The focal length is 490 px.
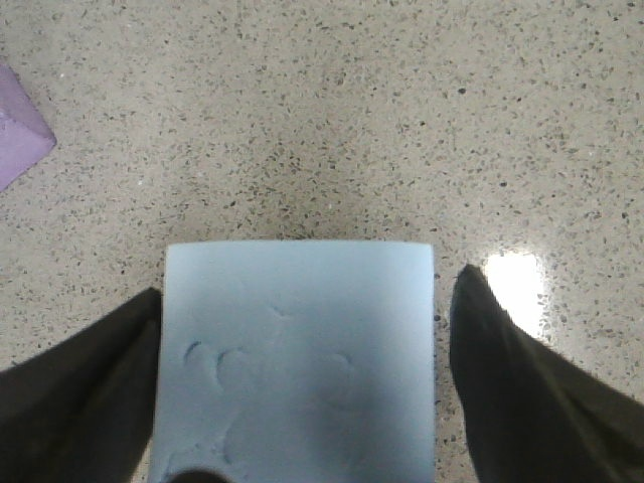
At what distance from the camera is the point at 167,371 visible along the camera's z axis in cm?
9.1

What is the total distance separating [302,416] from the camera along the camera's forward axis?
8.7cm

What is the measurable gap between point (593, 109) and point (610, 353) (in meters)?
0.10

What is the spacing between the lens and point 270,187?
0.771 feet

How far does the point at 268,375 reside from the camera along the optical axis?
8.8 cm

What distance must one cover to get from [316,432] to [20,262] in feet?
0.73

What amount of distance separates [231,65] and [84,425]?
208mm

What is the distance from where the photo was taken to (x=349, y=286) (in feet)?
0.30

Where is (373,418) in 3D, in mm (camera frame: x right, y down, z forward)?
(9, 35, 88)

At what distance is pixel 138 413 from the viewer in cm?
9.0

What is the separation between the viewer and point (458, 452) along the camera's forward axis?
200 mm

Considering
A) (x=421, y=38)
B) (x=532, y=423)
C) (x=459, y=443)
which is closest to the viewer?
(x=532, y=423)

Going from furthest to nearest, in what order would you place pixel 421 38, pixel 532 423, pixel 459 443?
pixel 421 38, pixel 459 443, pixel 532 423

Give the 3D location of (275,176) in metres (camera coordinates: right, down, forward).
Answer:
(-0.023, -0.020, 0.236)

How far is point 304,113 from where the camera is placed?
239 mm

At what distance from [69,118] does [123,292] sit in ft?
0.32

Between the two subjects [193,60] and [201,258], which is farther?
[193,60]

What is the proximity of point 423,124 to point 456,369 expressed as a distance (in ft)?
0.47

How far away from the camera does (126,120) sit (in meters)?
0.26

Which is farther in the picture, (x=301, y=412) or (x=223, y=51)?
(x=223, y=51)

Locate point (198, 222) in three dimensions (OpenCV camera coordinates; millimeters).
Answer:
(-60, 2, 238)

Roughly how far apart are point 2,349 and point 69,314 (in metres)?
0.04

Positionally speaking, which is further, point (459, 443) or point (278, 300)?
point (459, 443)
